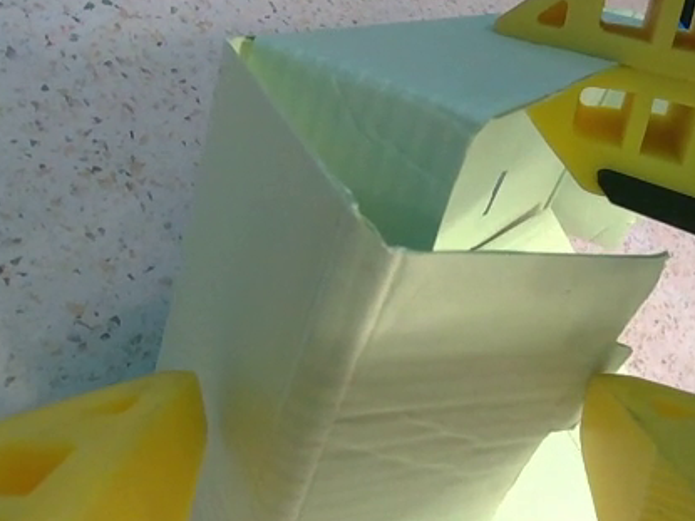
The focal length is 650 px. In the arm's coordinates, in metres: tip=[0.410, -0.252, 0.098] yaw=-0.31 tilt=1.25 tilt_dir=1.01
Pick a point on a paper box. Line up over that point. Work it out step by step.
Paper box: at (389, 324)
Spot straight below the gripper: (392, 407)
Offset right in the picture ~ -0.018 m
Offset up in the picture ~ 0.000 m
Picture right, in the arm's axes = (cos(yaw), sin(yaw)) = (cos(-0.31), sin(-0.31)) = (0.952, -0.305)
Picture up, in the arm's axes = (-sin(yaw), cos(yaw)) = (0.305, 0.952)
Move = offset right * picture right + offset up * picture up = -0.018 * (0.952, -0.305) + 0.000 * (0.305, 0.952) = (-0.017, 0.005) m
New position = tip + move = (0.410, -0.252) + (-0.017, 0.005) = (0.393, -0.247) m
Distance to move = sqrt((-0.017)**2 + 0.005**2) = 0.018 m
Lined up before moving (within 0.02 m)? 0.018 < 0.02, so yes
